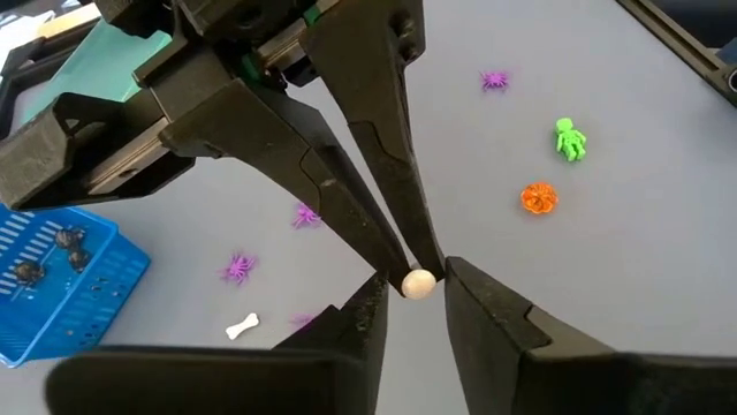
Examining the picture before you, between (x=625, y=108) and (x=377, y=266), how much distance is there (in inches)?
11.47

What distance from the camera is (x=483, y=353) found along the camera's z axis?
7.1cm

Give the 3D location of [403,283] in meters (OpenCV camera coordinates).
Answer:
(0.010, 0.021, 0.111)

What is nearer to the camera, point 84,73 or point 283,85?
point 283,85

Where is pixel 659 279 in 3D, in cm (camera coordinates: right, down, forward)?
(18.2, 4.3, 23.4)

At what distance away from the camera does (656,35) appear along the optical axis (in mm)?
319

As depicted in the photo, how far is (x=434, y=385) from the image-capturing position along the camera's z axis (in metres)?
0.236

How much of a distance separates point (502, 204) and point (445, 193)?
45 mm

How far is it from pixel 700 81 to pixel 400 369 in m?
0.321

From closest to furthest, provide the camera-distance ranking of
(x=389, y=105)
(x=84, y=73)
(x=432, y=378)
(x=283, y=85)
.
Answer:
(x=389, y=105)
(x=283, y=85)
(x=432, y=378)
(x=84, y=73)

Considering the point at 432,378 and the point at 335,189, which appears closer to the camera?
the point at 335,189

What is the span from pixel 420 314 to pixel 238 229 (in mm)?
176

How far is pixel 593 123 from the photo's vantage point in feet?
0.970

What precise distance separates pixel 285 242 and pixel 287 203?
0.123 feet

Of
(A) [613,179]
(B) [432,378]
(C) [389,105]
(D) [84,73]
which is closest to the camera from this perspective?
(C) [389,105]

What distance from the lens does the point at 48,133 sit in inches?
3.90

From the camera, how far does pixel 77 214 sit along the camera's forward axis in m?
0.334

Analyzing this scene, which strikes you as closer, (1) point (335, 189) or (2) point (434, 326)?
(1) point (335, 189)

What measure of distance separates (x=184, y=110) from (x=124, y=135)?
3.3cm

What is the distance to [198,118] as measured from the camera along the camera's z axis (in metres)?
0.094

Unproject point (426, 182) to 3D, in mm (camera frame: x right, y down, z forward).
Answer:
(45, -23, 307)

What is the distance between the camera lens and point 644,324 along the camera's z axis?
22.4cm

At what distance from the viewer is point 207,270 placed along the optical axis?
1.040 feet
